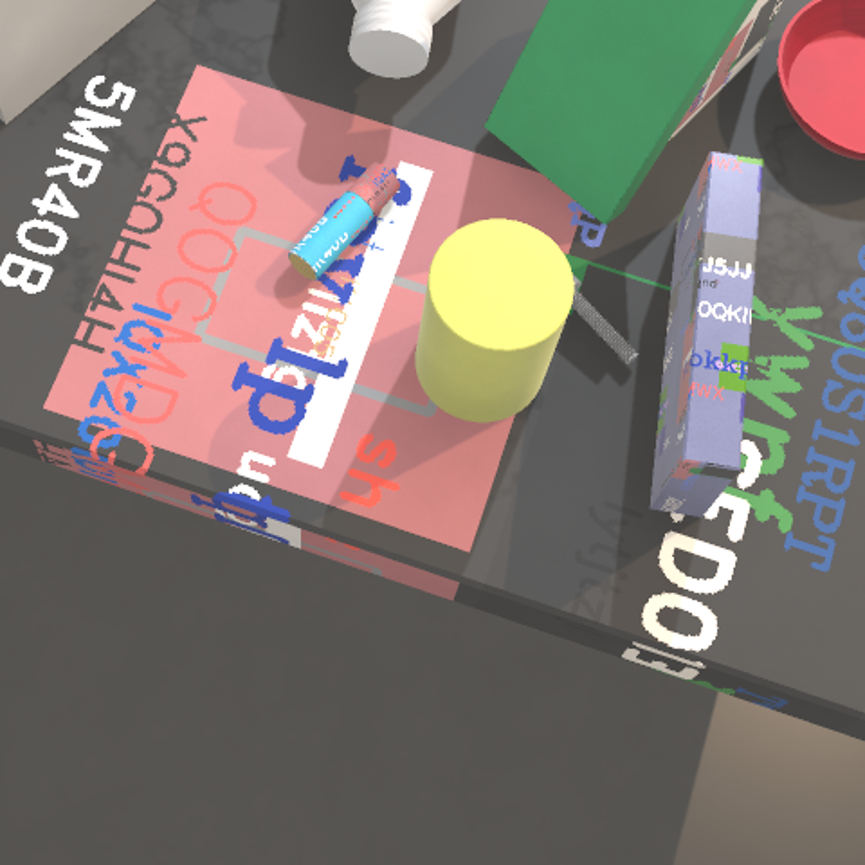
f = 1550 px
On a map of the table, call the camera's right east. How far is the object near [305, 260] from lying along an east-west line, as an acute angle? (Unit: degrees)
52

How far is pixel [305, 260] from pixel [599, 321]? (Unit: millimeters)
110

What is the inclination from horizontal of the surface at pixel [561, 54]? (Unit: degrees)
64

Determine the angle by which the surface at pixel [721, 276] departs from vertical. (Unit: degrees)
90

